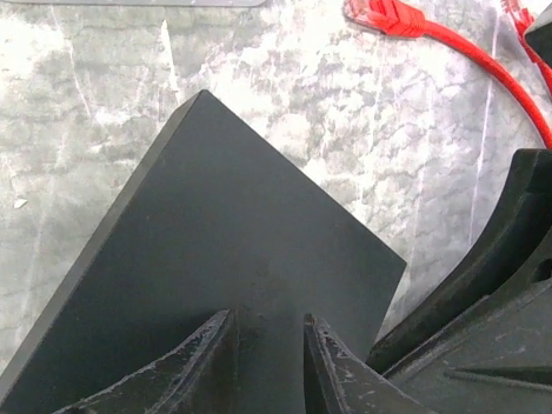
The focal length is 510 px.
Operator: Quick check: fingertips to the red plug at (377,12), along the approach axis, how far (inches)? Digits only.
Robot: 5.7
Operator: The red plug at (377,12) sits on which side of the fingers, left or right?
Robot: right
